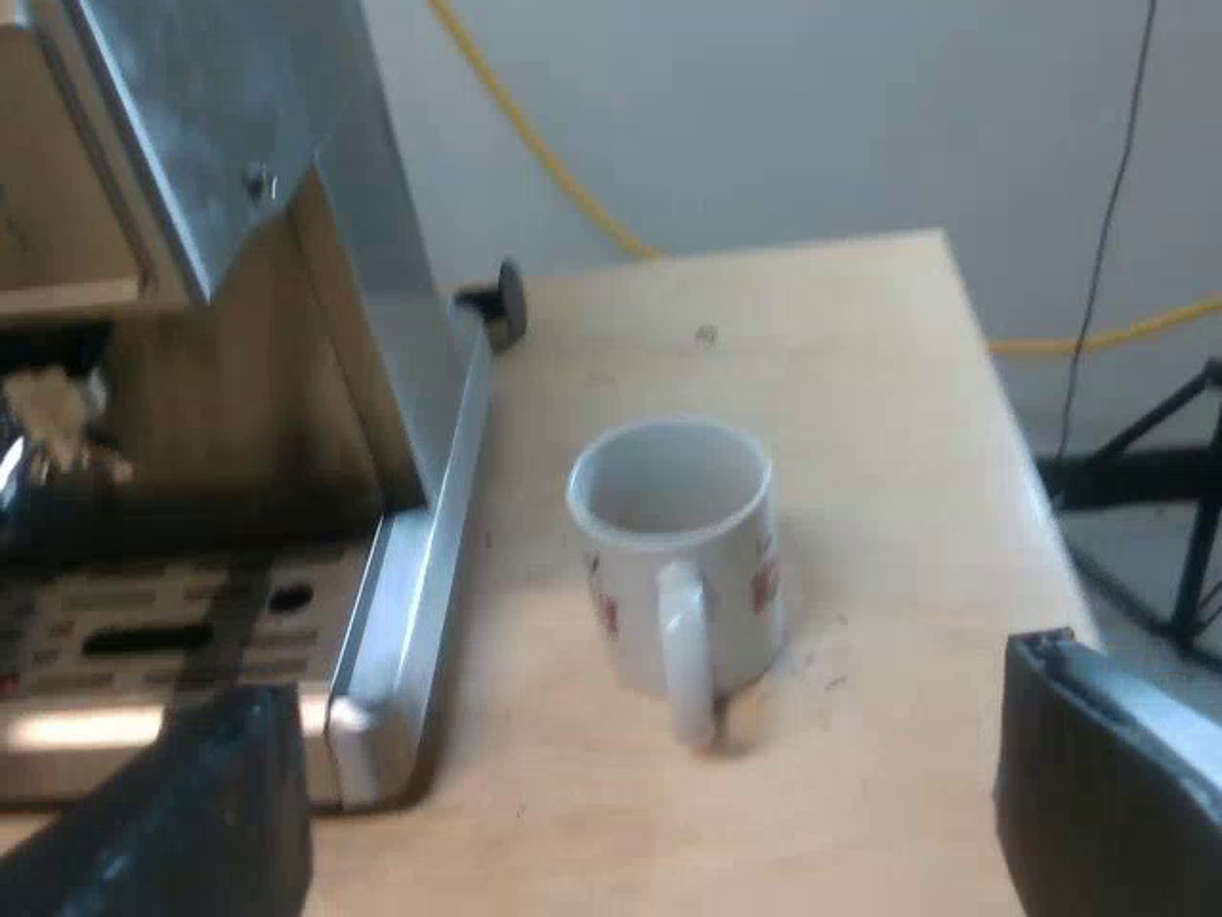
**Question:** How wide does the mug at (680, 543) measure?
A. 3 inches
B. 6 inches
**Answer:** A

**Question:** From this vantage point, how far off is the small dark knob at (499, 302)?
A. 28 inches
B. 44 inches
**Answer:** A

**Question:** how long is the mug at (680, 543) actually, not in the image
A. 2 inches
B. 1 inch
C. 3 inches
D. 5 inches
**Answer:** D

